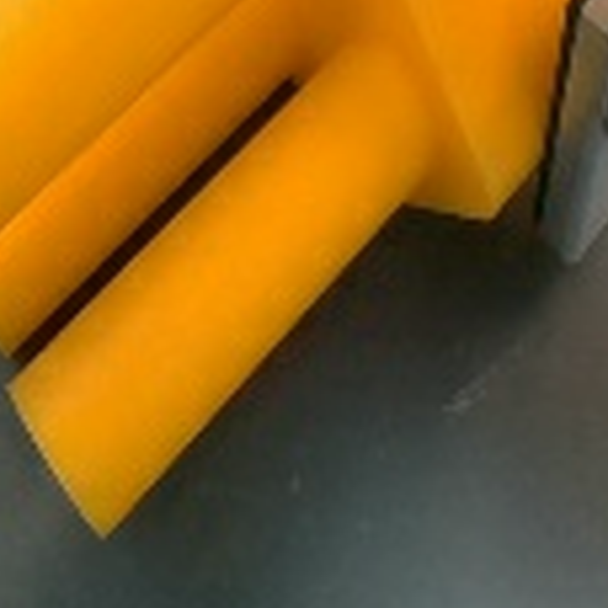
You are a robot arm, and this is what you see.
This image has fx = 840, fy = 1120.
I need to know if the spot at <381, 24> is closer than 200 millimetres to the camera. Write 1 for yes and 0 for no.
1
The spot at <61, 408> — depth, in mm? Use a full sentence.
The camera sees the spot at <61, 408> at a depth of 114 millimetres.
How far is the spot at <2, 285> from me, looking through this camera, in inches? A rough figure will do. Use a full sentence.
From the lens, the spot at <2, 285> is about 5 inches away.
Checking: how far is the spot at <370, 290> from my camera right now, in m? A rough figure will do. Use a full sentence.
In camera coordinates, the spot at <370, 290> has a depth of 0.14 metres.
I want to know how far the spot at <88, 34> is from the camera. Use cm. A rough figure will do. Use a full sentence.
The z-distance from the camera to the spot at <88, 34> is 11 centimetres.
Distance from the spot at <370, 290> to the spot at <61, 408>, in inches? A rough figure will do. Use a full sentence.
Measured in 3D, the distance from the spot at <61, 408> to the spot at <370, 290> is 2 inches.
